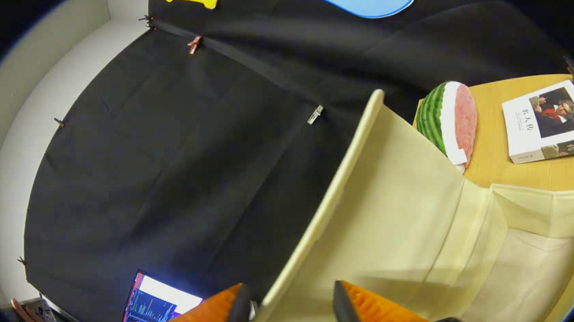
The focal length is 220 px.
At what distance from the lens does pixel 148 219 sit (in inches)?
31.30

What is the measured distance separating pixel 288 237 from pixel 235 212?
10.37 inches

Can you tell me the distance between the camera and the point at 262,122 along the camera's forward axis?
1018mm

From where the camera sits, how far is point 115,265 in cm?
68.9

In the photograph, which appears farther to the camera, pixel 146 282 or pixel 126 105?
pixel 126 105

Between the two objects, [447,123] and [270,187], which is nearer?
[447,123]

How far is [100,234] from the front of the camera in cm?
70.7

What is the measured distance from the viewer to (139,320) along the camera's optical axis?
0.491 meters

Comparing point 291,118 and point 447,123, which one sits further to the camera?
point 291,118

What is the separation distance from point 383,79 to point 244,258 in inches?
39.63

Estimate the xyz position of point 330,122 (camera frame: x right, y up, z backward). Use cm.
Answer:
(21.3, 22.7, -109.3)

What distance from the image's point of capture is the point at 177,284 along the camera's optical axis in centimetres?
75.1

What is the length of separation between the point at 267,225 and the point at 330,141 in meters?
0.539

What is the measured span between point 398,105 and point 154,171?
3.526 ft

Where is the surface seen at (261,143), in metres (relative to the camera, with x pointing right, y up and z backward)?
(-0.111, 0.093, -0.999)

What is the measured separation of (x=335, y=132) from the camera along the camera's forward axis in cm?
108.7

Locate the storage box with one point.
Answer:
(531, 281)

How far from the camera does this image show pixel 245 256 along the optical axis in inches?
33.99

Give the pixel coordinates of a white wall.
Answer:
(17, 144)
